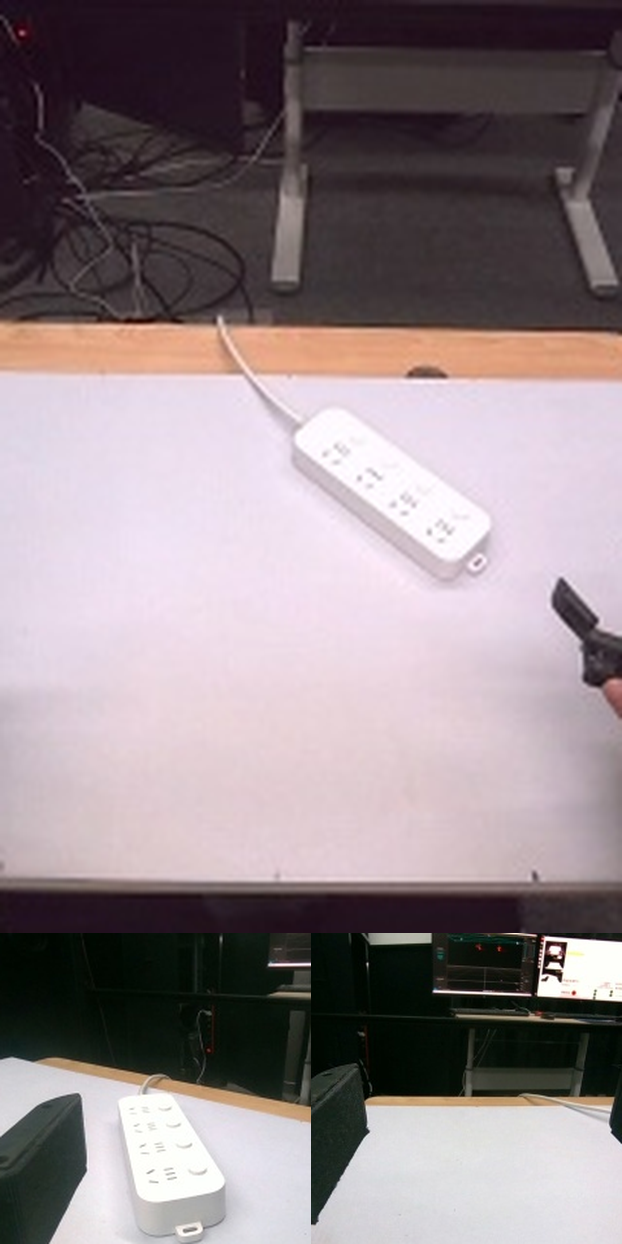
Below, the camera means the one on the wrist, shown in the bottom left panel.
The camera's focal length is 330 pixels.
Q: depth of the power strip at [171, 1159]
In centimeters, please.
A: 29.6 centimeters
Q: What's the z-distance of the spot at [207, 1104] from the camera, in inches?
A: 18.5 inches
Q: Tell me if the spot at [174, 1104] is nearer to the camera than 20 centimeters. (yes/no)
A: No
